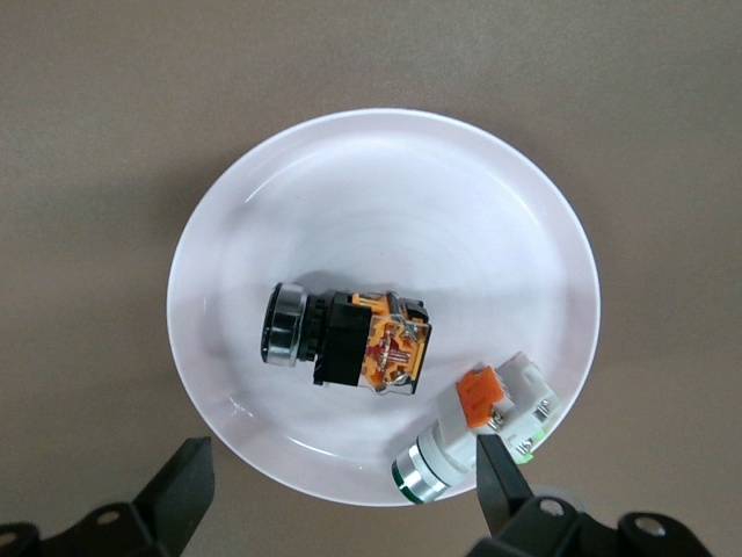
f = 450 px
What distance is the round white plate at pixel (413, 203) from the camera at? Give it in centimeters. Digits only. 18.9
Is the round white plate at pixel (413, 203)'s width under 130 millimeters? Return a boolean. false
